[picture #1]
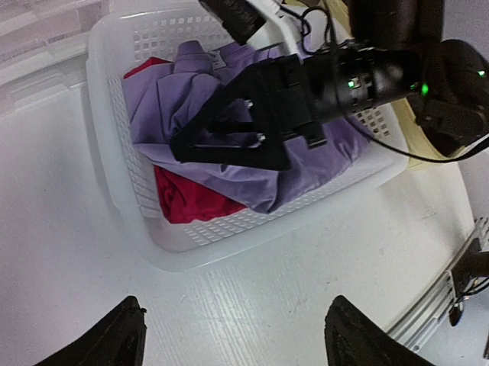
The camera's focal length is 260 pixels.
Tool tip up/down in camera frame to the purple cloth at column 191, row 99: up
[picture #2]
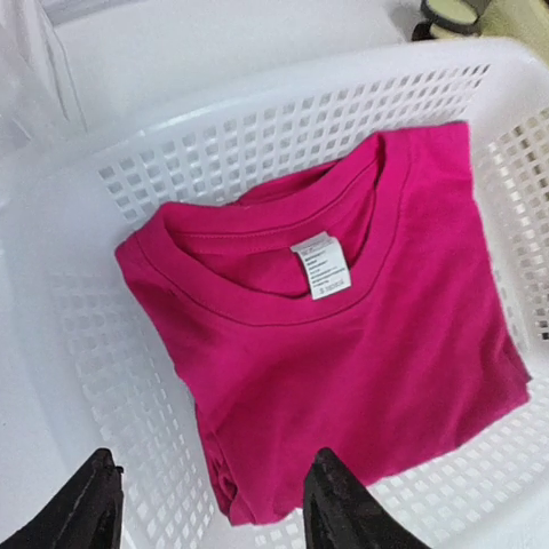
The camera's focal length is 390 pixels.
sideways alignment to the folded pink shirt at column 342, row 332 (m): 0.075 to the right
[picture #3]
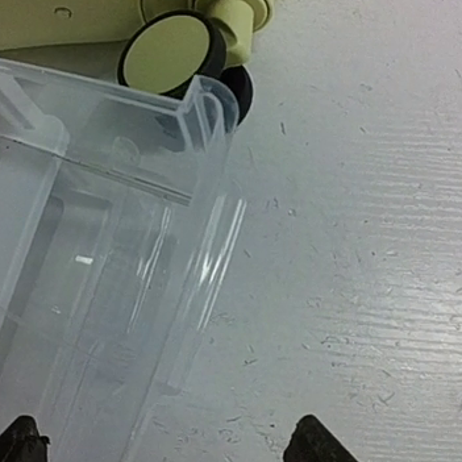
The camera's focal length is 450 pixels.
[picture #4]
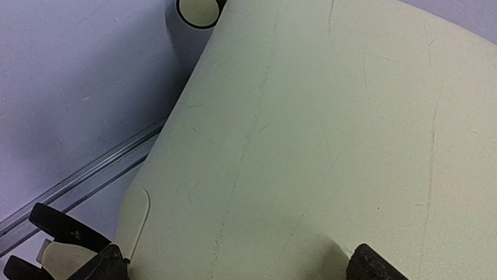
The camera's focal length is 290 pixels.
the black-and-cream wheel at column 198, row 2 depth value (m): 0.286
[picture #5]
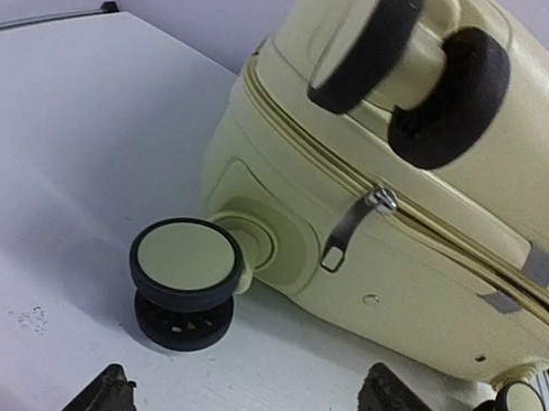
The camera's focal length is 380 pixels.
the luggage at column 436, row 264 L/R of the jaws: right
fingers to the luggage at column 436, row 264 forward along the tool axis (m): 0.087
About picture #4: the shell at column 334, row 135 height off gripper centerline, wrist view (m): 0.019 up
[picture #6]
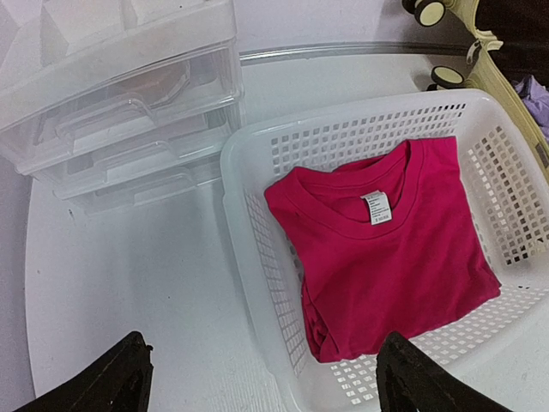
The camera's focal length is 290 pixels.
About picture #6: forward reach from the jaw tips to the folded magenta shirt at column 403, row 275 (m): 0.156
